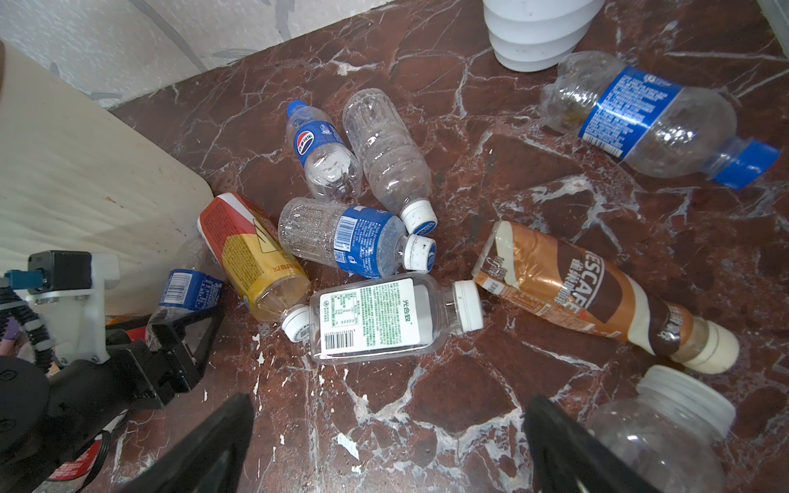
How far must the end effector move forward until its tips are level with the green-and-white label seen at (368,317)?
5.4 inches along the approach axis.
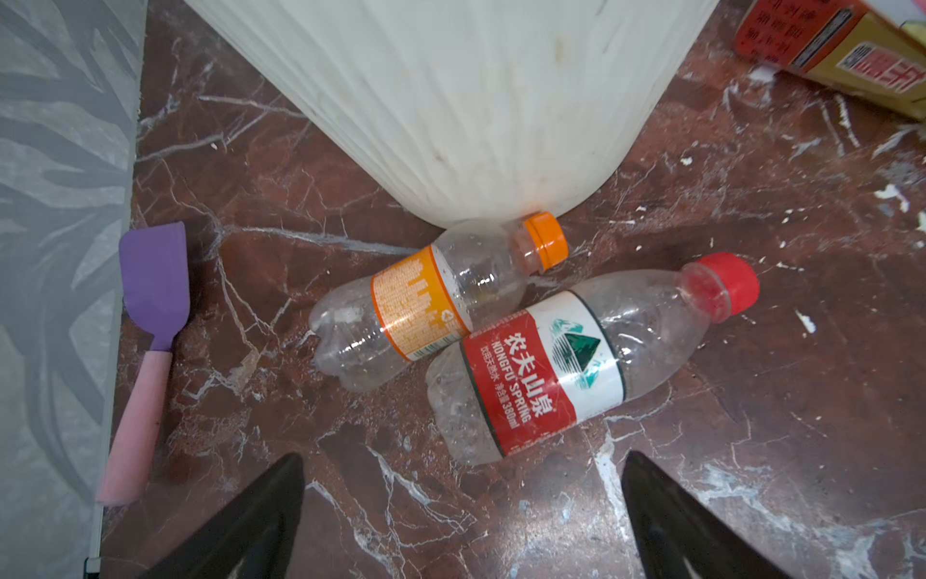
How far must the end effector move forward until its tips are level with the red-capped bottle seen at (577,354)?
2.4 inches along the approach axis.
